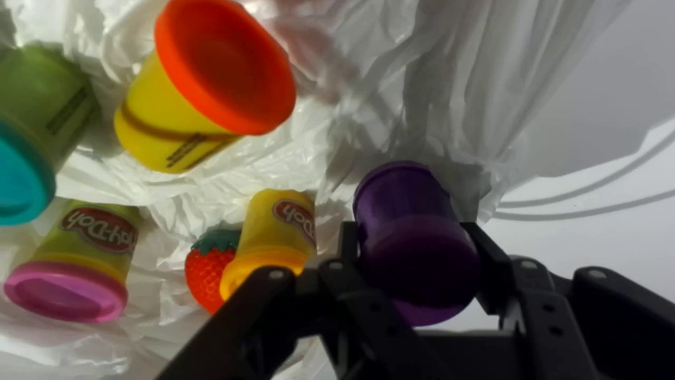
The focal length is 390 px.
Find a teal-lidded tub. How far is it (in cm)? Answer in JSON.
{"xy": [39, 126], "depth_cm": 12.7}
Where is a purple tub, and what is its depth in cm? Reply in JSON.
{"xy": [407, 233], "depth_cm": 12.7}
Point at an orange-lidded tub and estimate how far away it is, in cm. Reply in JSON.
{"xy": [205, 89], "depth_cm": 11.3}
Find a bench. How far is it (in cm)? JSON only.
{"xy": [596, 243], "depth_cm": 26.5}
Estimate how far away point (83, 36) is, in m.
0.137
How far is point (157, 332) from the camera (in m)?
0.229
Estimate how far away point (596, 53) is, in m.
0.163
